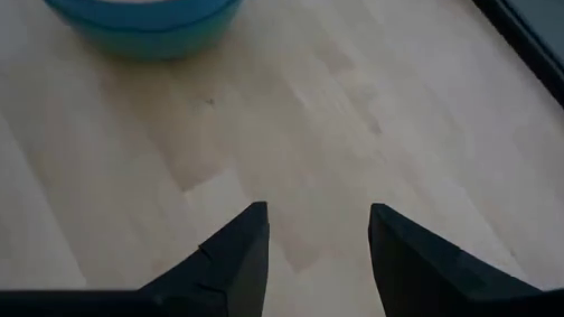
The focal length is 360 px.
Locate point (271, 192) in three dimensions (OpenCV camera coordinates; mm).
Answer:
(-9, 28, 302)

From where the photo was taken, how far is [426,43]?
0.388 meters

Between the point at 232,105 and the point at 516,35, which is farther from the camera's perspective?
the point at 516,35

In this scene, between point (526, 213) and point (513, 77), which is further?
point (513, 77)

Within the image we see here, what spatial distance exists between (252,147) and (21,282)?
7.55 inches

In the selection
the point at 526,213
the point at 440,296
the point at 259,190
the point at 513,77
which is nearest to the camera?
the point at 440,296

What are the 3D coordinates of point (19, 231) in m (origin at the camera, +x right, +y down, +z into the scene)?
(-0.188, 0.052, 0.256)

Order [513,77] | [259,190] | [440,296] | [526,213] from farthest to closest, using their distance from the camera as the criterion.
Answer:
[513,77], [526,213], [259,190], [440,296]

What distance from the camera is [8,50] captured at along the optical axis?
0.296 m

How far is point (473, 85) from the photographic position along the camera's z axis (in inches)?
15.03

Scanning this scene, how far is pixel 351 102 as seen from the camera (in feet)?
1.131

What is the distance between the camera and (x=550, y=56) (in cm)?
39.6

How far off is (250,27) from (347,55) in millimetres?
100

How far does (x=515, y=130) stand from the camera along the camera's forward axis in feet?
1.226

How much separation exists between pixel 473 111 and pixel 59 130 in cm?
38.2

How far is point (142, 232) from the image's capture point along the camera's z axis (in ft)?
0.893

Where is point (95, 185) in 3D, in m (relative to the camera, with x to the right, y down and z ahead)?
(-0.143, 0.021, 0.276)

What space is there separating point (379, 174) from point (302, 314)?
0.447ft

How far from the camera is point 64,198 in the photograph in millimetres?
269

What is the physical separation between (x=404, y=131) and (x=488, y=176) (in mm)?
93

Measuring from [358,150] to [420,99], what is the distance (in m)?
0.092

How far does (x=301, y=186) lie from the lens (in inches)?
12.13

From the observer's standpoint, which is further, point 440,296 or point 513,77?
point 513,77
